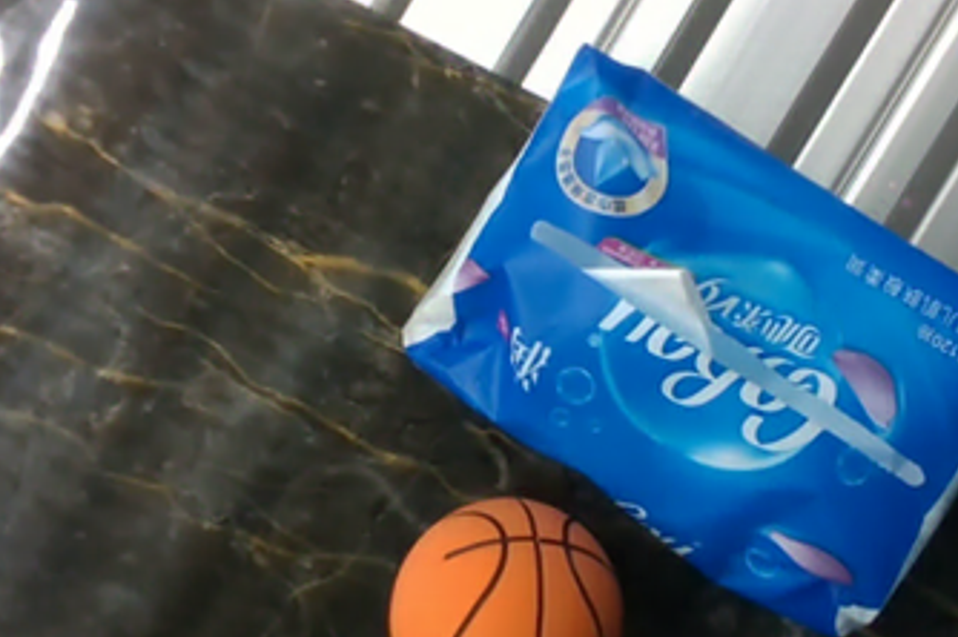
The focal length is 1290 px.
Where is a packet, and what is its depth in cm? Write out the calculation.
Position in the image: (678, 319)
Edges: (489, 204), (951, 500)
Size in pixels = √((951 − 489)² + (500 − 204)²) = 549 px
True size ≈ 13.7 cm
Depth = focal length × true size / size in pixels = 1290 × 13.7 / 549 = 32.2 cm
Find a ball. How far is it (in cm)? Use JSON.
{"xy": [506, 609], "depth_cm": 31.2}
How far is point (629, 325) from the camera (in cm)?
31.4
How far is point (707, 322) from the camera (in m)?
0.313
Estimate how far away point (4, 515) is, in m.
0.375
